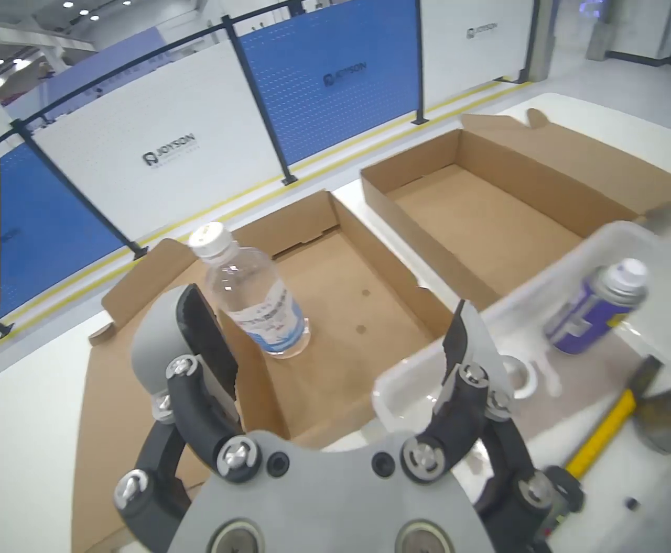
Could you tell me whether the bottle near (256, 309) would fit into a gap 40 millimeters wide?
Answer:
No
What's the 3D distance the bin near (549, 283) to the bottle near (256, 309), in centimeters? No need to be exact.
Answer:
Roughly 26 centimeters
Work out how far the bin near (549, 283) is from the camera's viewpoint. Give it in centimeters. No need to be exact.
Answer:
Roughly 21 centimeters
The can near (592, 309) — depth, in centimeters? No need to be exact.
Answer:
Roughly 20 centimeters
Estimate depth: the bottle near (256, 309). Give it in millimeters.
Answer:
Roughly 233 millimeters
